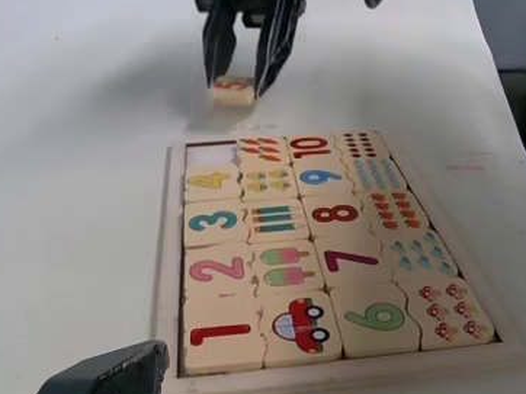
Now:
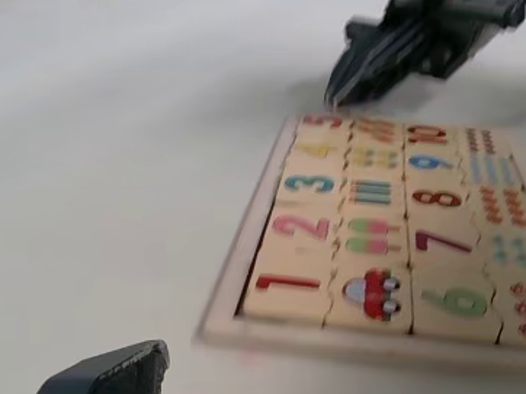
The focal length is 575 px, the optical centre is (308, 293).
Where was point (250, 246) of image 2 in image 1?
[173, 300]
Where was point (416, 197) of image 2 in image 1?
[315, 215]
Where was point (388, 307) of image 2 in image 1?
[318, 336]
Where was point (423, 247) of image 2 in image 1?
[334, 268]
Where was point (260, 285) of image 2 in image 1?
[195, 340]
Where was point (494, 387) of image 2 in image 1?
[426, 392]
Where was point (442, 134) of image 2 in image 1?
[323, 143]
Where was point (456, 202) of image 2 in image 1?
[353, 214]
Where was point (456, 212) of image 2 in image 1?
[356, 225]
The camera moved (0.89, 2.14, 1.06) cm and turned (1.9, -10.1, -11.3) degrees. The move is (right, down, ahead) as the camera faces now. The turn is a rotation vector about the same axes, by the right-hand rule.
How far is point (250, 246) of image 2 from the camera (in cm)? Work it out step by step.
Match in image 1: (173, 300)
Lens distortion: small
Without the rotation = (173, 300) rotated by (-1.9, 10.1, 11.3) degrees = (275, 302)
Parallax in y = 302 − 246 = 56 px
Pixels from centre = 302 − 293 = 9 px
Depth = (focal length × move down − pixels from centre × move ahead) ÷ parallax = (575 × 2.14 − 9 × 1.06) ÷ 56 = (1230.5 − 9.54) ÷ 56 = 1220.96 ÷ 56 = 21.8 cm
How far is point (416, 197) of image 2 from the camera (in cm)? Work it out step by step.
Match in image 1: (315, 215)
Lens distortion: small
Without the rotation = (315, 215) rotated by (-1.9, 10.1, 11.3) degrees = (430, 246)
Parallax in y = 246 − 197 = 49 px
Pixels from centre = 246 − 293 = -47 px
Depth = (focal length × move down − pixels from centre × move ahead) ÷ parallax = (575 × 2.14 − (-47) × 1.06) ÷ 49 = (1230.5 − (-49.82)) ÷ 49 = 1280.32 ÷ 49 = 26.1 cm
